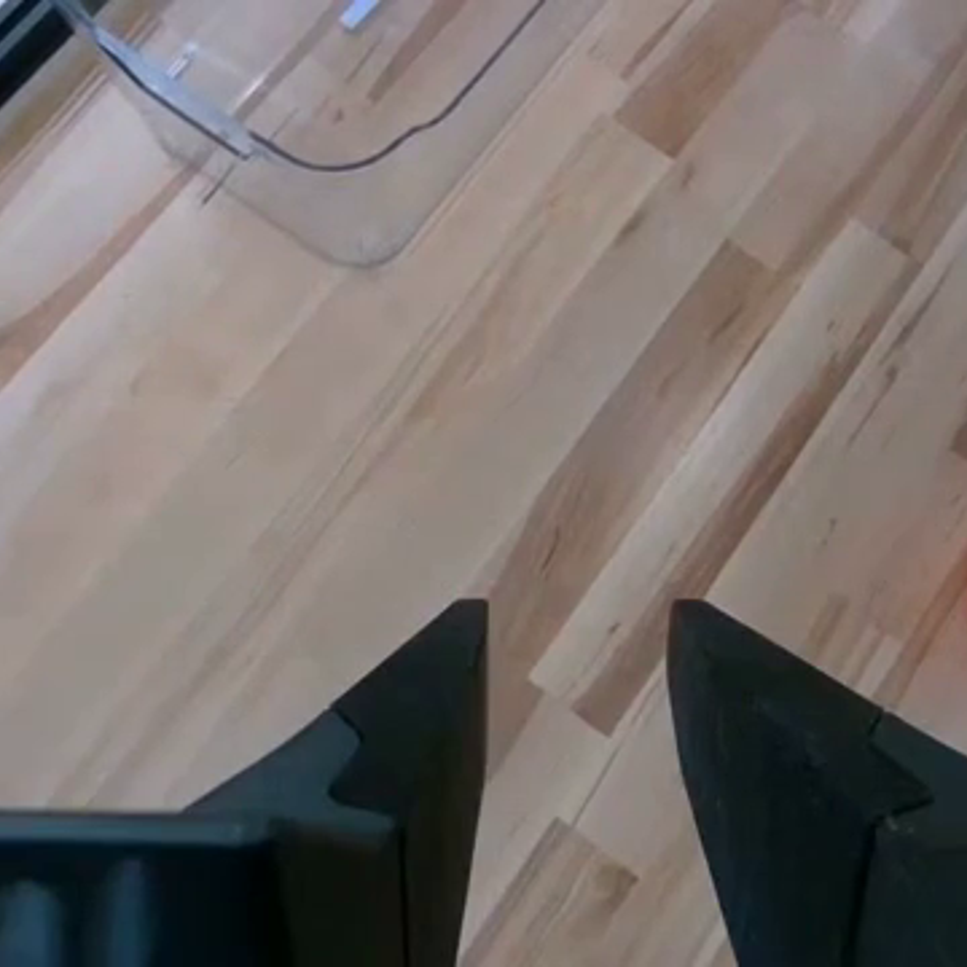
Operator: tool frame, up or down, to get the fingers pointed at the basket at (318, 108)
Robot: up
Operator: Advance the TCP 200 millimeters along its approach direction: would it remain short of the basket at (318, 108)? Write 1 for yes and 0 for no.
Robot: 1
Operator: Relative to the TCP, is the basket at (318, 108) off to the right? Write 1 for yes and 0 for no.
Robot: 0
